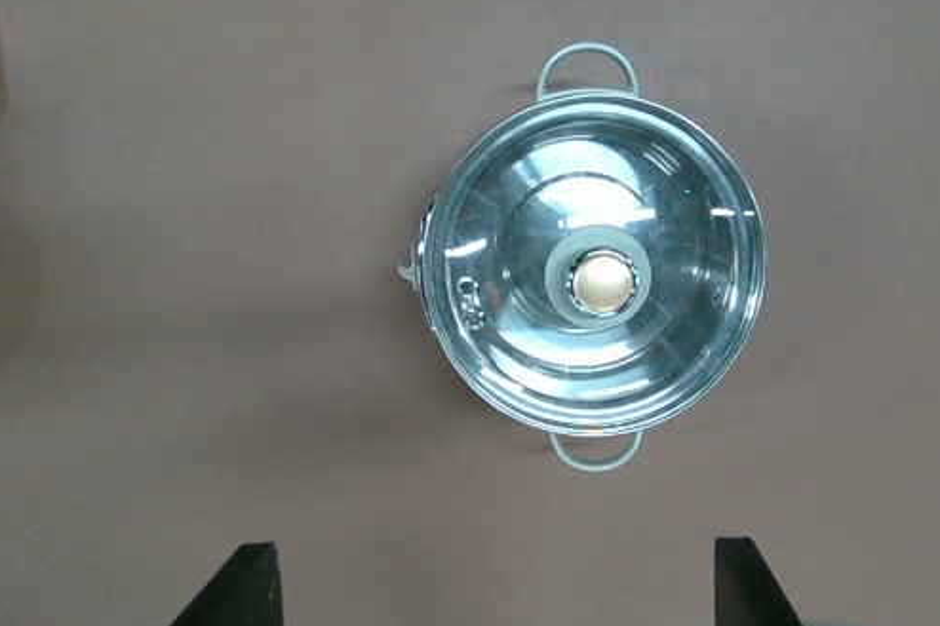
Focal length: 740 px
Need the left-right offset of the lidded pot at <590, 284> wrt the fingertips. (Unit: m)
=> 0.041 right
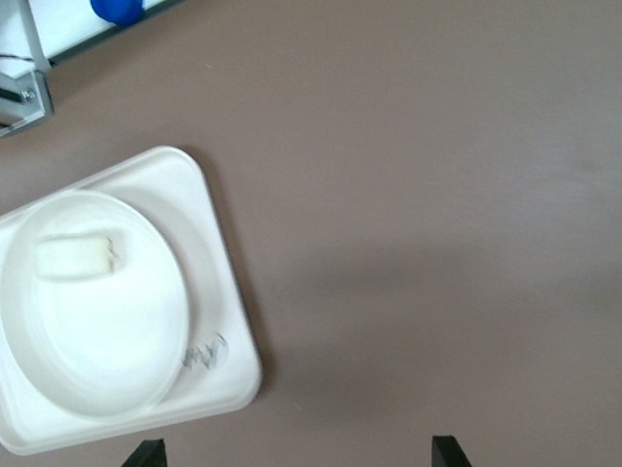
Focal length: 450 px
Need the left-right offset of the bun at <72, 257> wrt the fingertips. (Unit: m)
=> 0.204 left
